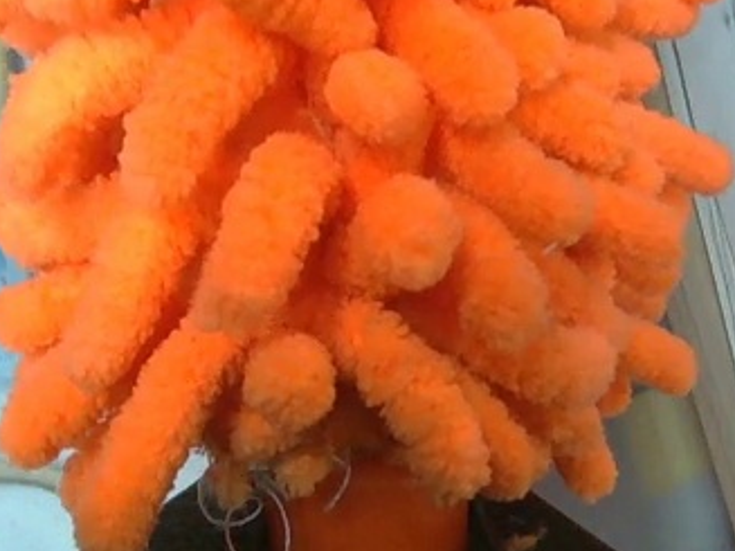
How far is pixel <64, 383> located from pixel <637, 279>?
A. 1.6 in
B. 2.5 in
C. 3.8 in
B.

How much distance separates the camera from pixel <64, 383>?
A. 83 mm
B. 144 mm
A.

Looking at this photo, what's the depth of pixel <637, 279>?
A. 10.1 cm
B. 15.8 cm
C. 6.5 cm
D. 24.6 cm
A.

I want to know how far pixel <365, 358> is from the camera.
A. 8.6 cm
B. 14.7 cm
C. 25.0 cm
A.

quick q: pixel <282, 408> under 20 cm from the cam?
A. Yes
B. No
A.

